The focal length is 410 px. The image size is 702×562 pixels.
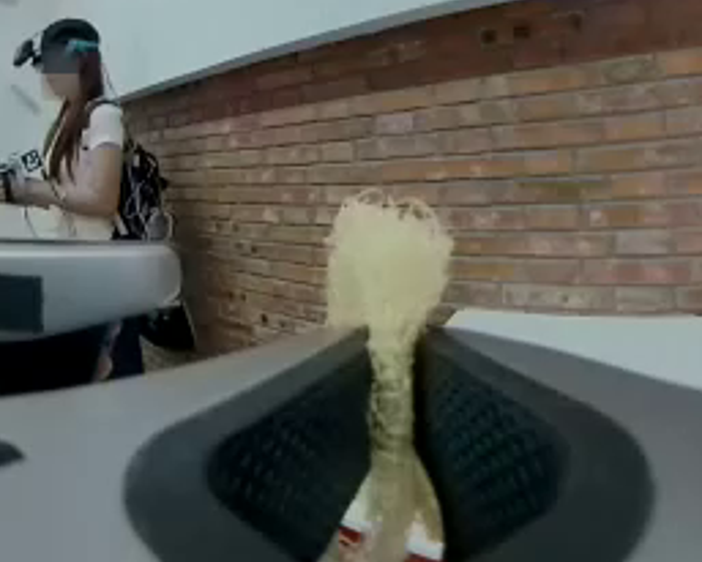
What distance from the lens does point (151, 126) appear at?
1.651 meters

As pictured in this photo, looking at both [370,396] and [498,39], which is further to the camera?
[498,39]

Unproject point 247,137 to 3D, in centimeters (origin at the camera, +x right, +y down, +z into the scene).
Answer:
(-34.8, -45.0, 128.6)

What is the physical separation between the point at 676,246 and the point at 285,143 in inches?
41.04

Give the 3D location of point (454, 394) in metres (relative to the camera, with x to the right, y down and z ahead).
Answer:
(0.024, 0.028, 0.101)

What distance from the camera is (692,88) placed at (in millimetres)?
564

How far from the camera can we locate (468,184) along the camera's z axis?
2.929 feet

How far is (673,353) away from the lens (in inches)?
24.59

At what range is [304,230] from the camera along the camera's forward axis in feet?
4.042

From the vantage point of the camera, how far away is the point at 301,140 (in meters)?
1.147

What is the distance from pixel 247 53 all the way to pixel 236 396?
1.144 meters

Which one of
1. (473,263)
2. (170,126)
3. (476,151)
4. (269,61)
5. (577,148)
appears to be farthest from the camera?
(170,126)

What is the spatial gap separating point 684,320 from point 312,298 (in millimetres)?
961

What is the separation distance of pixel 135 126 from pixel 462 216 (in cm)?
160.5

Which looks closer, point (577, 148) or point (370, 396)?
point (370, 396)

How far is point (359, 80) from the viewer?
38.42 inches

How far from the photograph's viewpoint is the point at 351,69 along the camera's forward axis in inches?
38.62

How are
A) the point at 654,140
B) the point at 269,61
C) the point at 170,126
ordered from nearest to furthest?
the point at 654,140 < the point at 269,61 < the point at 170,126

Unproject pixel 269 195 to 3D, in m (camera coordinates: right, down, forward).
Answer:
(-0.260, -0.260, 1.286)

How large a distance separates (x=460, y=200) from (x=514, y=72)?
316 millimetres

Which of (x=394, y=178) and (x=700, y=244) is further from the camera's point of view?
(x=394, y=178)

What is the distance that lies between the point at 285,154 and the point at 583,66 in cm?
85.8

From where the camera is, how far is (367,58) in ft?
3.095
